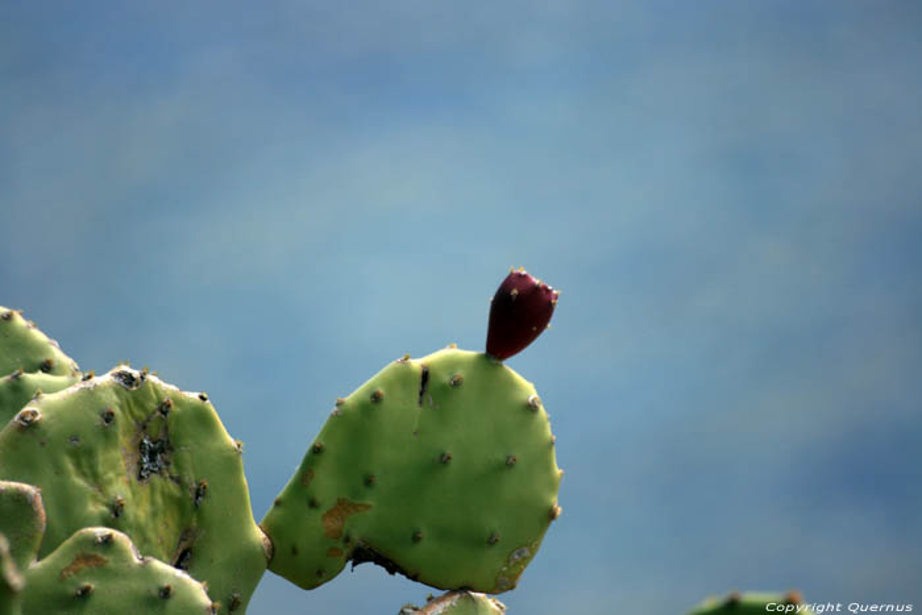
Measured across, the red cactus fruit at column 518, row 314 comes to 4 centimetres.
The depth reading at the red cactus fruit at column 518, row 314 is 103 centimetres.
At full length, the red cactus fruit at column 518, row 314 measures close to 6 centimetres.
